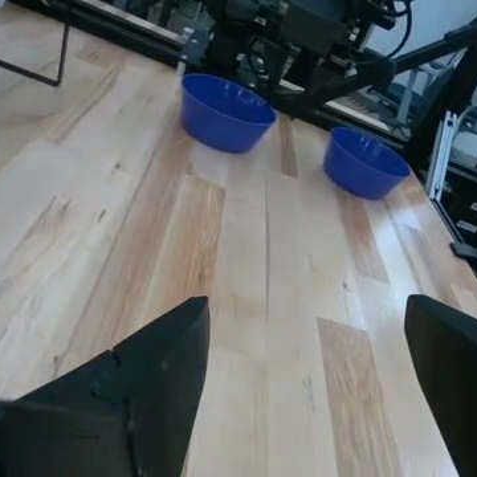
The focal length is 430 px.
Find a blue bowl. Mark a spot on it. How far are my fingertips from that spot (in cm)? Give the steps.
Where the fingertips would meet: pixel (313, 318), depth ≈ 11.0 cm
Blue bowl: pixel (221, 125), depth ≈ 47.7 cm
Forward = object depth - fingertip depth = 47.7 - 11.0 = 36.7 cm
Right of the fingertips ≈ -6.7 cm
Down from the fingertips ≈ -15.0 cm
Straight-line distance = sqrt(forward^2 + right^2 + down^2) = sqrt(36.7^2 + (-6.7)^2 + (-15.0)^2) = 40.2 cm
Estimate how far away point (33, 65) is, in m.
0.478
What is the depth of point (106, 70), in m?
0.547
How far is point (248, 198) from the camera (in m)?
0.445
